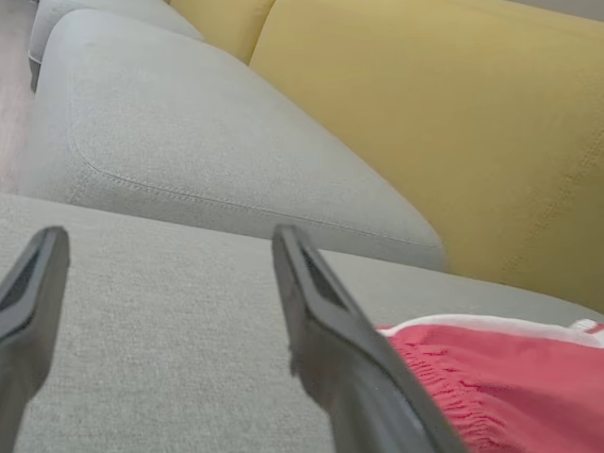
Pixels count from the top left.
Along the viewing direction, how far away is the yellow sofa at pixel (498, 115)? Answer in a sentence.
Relative to the camera, the yellow sofa at pixel (498, 115) sits at a depth of 82.5 cm.

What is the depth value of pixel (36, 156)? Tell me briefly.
The z-distance from the camera to pixel (36, 156) is 59.9 cm.

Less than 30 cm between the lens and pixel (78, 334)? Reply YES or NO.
YES

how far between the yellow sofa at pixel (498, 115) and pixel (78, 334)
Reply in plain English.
Straight-line distance, the yellow sofa at pixel (498, 115) to pixel (78, 334): 73.5 cm.

